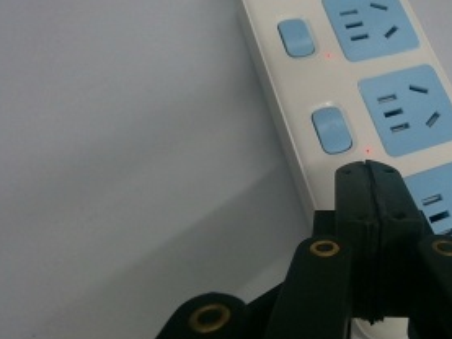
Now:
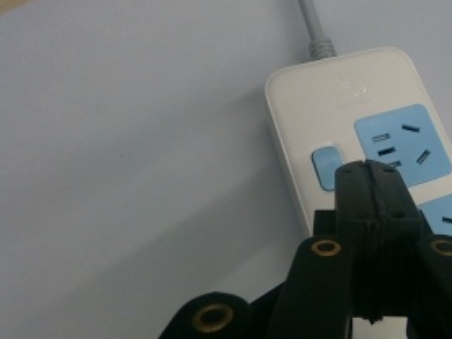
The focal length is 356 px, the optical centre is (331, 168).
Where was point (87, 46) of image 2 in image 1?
out of view
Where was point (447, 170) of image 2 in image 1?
[415, 44]
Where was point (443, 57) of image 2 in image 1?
out of view
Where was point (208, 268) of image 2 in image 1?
[173, 147]
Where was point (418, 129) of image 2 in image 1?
[386, 8]
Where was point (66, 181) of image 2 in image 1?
[25, 61]
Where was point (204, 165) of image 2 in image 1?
[172, 52]
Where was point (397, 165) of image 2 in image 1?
[364, 37]
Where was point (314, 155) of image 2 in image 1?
[280, 25]
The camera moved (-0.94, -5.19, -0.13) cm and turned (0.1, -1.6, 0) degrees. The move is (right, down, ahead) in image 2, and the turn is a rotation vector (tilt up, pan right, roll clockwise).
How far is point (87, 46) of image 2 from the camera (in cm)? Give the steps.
In image 1: out of view, so can't triangulate
Depth by eye: about 17.9 cm
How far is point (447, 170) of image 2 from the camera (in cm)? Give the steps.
In image 1: (415, 44)
Lens distortion: small
Corrected for the turn = (415, 44) rotated by (-0.1, 1.6, 0) degrees = (426, 44)
Parallax in y = 44 - 170 = -126 px
Pixels from centre = 44 - 168 = -124 px
Depth = (focal length * move down - pixels from centre * move ahead) / parallax = (356 * (-5.19) - (-124) * (-0.13)) / (-126) = (-1847.64 - 16.12) / (-126) = -1863.76 / (-126) = 14.8 cm
